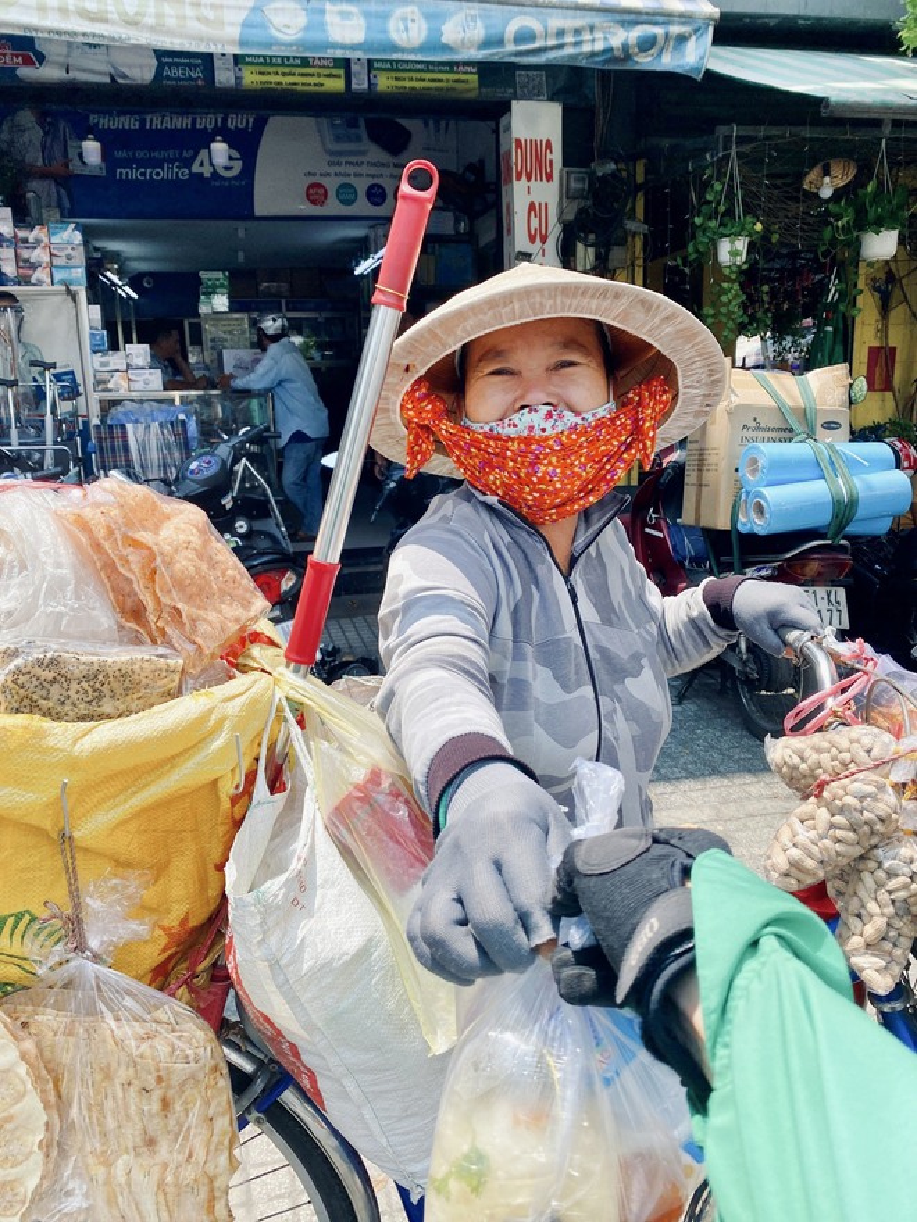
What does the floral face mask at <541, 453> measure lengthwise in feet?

It measures roughly 0.9 ft.

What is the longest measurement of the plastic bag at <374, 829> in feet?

close to 1.3 ft

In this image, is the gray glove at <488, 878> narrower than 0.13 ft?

No

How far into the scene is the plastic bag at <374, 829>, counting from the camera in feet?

Around 4.2 ft.

